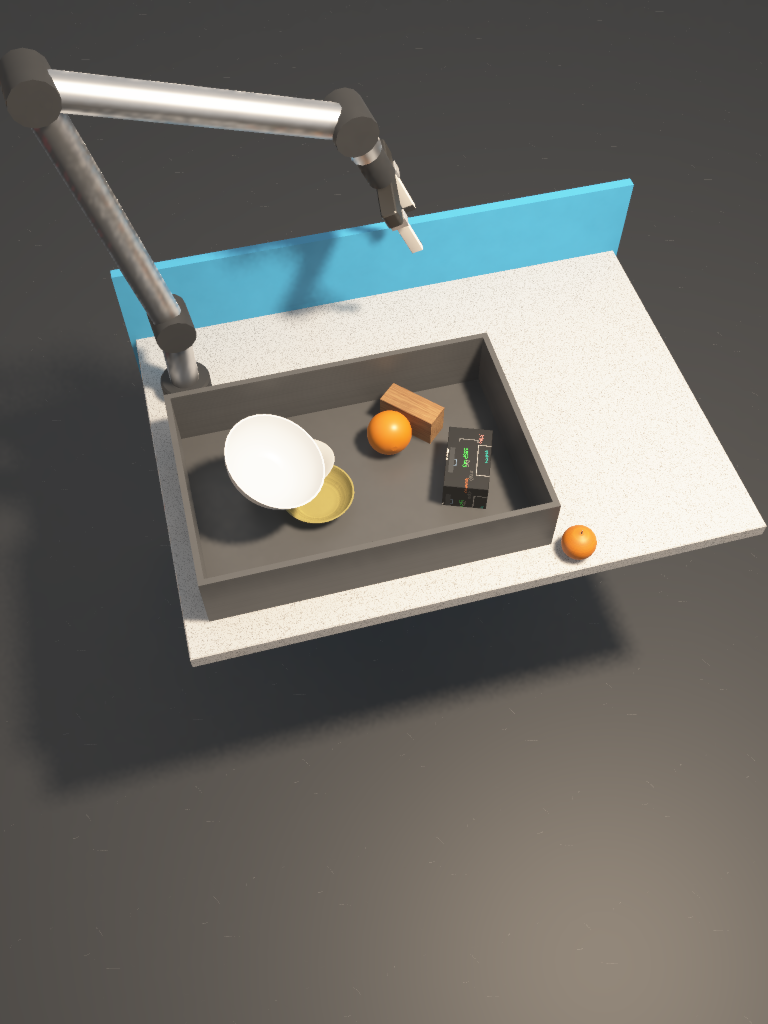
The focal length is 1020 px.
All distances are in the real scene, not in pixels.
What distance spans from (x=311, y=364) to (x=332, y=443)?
7.99 inches

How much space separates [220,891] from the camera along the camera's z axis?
2119mm

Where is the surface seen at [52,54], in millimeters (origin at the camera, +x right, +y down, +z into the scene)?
(-1230, -1697, 3771)

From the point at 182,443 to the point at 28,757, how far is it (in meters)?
0.890

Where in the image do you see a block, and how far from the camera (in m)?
[415, 411], 1.852 m

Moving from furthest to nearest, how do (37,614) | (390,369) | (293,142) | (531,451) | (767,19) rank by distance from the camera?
(767,19)
(293,142)
(37,614)
(390,369)
(531,451)

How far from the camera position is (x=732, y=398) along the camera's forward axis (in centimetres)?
285.4

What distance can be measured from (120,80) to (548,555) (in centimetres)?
99.8

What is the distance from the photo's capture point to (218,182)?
11.052 ft

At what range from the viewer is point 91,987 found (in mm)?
2018

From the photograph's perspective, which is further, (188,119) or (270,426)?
(270,426)

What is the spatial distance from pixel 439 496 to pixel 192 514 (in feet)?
1.442

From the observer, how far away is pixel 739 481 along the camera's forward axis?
1842 mm

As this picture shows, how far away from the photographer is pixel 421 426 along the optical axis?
1.859 meters

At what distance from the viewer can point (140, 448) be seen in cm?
275.9

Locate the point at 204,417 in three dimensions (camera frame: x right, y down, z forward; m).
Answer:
(-0.328, -0.173, 1.860)

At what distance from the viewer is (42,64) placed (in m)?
1.372

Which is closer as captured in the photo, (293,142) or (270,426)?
(270,426)
